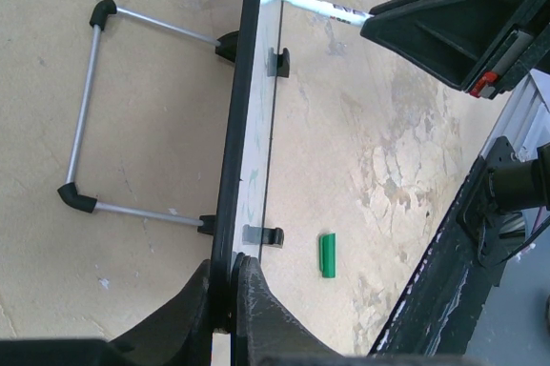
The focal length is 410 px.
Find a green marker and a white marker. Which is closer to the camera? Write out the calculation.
Green marker: pixel (329, 237), depth ~ 38.5 cm
White marker: pixel (326, 9), depth ~ 29.2 cm
Comparison: 29.2 < 38.5
Closer to the camera: white marker
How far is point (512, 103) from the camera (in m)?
0.67
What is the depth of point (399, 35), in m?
0.28
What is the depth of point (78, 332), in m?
0.26
